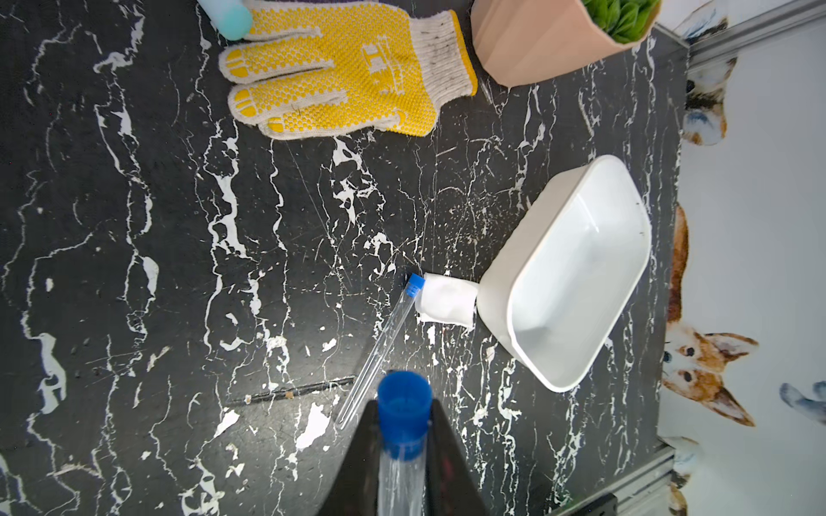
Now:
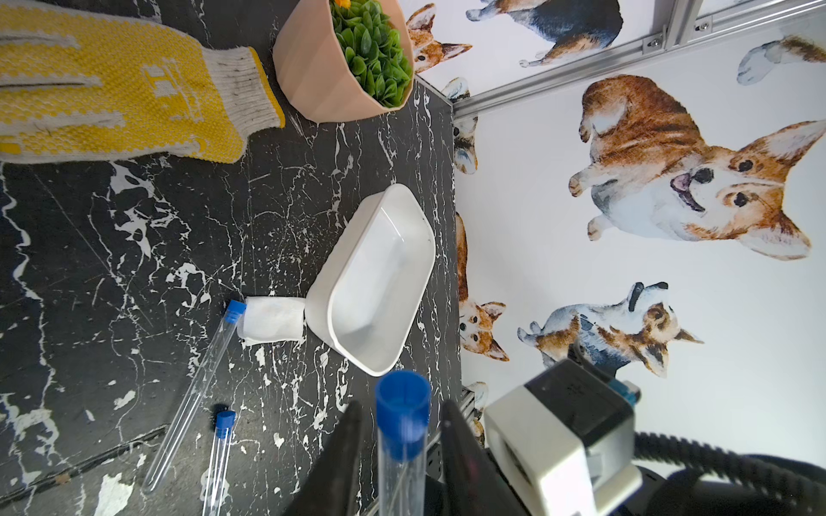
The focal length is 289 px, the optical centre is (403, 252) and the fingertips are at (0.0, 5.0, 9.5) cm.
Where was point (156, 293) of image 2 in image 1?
[356, 257]
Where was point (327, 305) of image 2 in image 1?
[508, 297]
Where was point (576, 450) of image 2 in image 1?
out of view
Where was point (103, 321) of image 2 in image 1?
[320, 275]
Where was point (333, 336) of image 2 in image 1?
[512, 333]
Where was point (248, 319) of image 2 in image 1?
[425, 295]
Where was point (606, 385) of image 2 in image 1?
out of view
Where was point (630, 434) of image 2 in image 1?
out of view
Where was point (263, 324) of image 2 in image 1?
[437, 302]
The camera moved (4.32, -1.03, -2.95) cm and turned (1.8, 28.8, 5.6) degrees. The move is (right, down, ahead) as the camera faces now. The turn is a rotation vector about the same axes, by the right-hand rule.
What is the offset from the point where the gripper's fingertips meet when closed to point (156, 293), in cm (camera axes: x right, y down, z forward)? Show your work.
Match in image 1: (356, 257)
Lens distortion: small
With the camera's turn undone = (356, 257) rotated by (-1.8, -28.8, -5.6) degrees = (179, 283)
Shift in x = 179 - 156 = 23 px
Pixels from centre = 179 - 403 = -224 px
Depth = (focal length * move right - pixels from centre * move ahead) / shift = (289 * 4.32 - (-224) * (-2.95)) / 23 = (1248.48 - 660.8) / 23 = 587.68 / 23 = 25.6 cm
Right of the camera ~ -21.9 cm
Down from the camera ~ 3.4 cm
Offset = (right, down, depth) - fingertips = (-21.9, 3.4, 25.6) - (0.0, 5.0, 9.5) = (-21.9, -1.6, 16.1) cm
Would the fingertips close on that exact spot? no
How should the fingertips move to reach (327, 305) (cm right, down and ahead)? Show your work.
Match in image 1: (508, 297)
Lens distortion: small
With the camera's turn undone = (508, 297) rotated by (-1.8, -28.8, -5.6) degrees = (363, 301)
Shift in x = 363 - 327 = 36 px
Pixels from centre = 363 - 403 = -40 px
Depth = (focal length * move right - pixels from centre * move ahead) / shift = (289 * 4.32 - (-40) * (-2.95)) / 36 = (1248.48 - 118) / 36 = 1130.48 / 36 = 31.4 cm
Right of the camera ~ -8.3 cm
Down from the camera ~ 5.4 cm
Offset = (right, down, depth) - fingertips = (-8.3, 5.4, 31.4) - (0.0, 5.0, 9.5) = (-8.3, 0.4, 21.9) cm
Would the fingertips close on that exact spot? no
